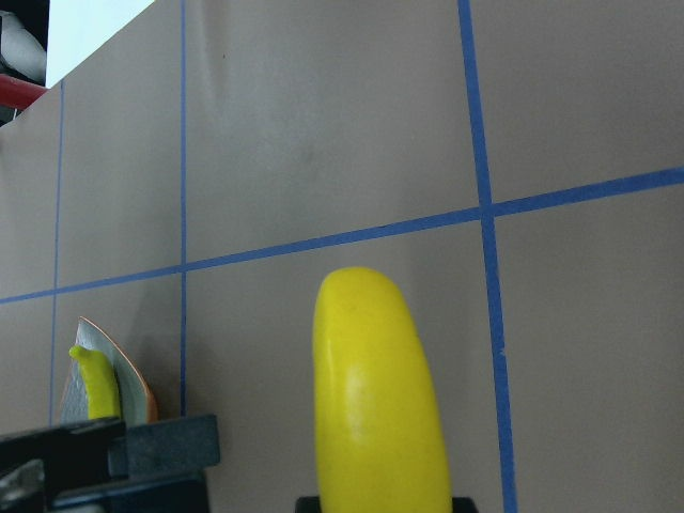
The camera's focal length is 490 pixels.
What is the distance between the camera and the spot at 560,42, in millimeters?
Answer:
346 mm.
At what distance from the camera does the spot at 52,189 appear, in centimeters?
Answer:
91.7 cm.
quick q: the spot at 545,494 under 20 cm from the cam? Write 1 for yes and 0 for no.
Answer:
0
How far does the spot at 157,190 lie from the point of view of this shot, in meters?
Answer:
0.677 m.
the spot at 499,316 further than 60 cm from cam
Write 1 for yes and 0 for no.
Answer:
0
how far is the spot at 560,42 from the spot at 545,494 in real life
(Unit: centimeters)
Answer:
31.1 cm.
